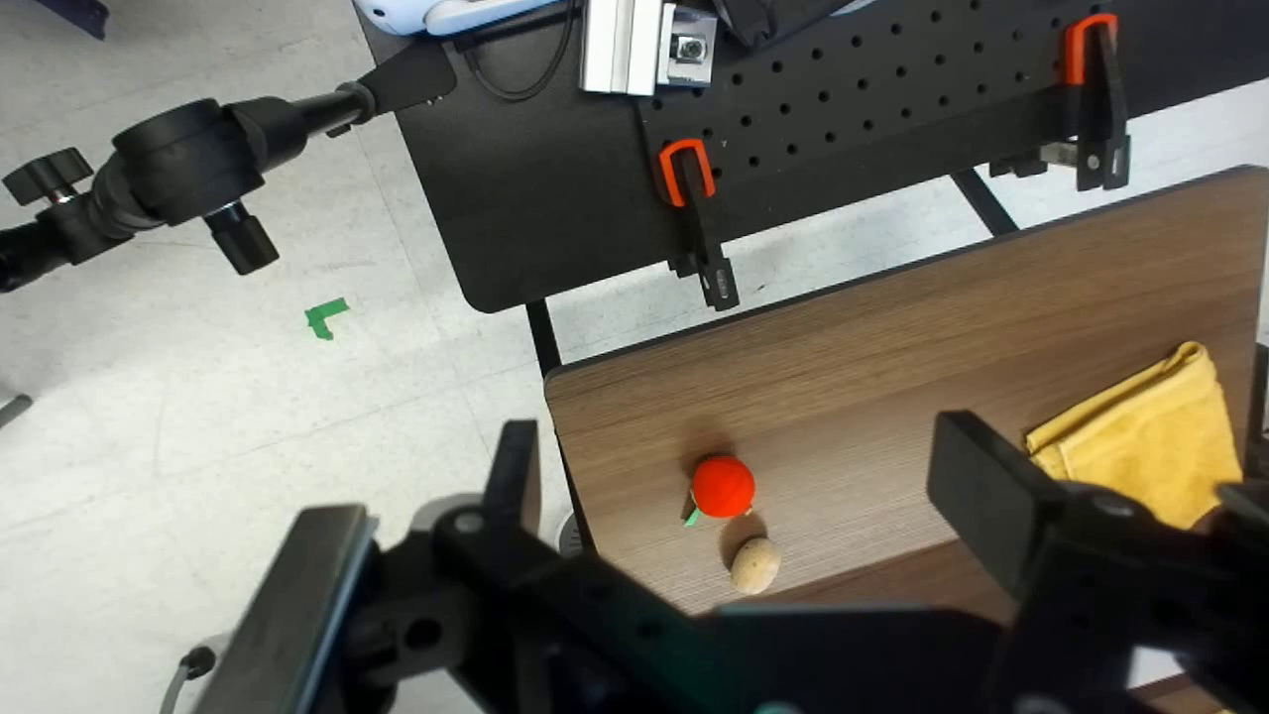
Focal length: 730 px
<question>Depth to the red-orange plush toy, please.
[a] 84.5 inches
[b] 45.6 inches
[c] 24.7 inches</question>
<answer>c</answer>
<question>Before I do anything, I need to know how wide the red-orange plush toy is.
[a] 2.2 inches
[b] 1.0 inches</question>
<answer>a</answer>
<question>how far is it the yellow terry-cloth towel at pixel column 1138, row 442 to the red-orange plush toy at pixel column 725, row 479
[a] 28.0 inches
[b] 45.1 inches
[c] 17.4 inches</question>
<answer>c</answer>
